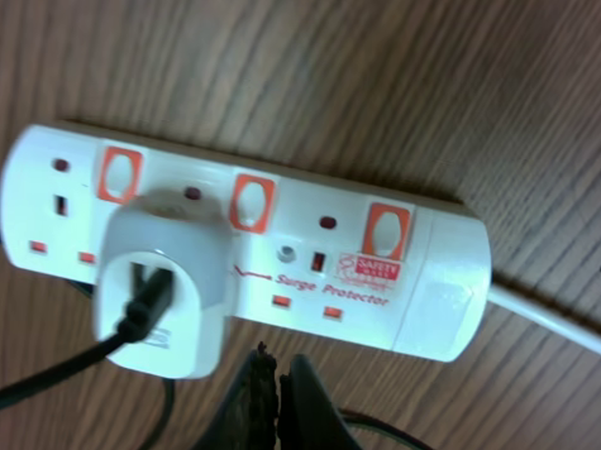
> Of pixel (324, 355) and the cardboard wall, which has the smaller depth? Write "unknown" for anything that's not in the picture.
unknown
> Give the pixel coordinates of a white adapter. Write "unknown" for anything that's not in the picture.
(182, 339)
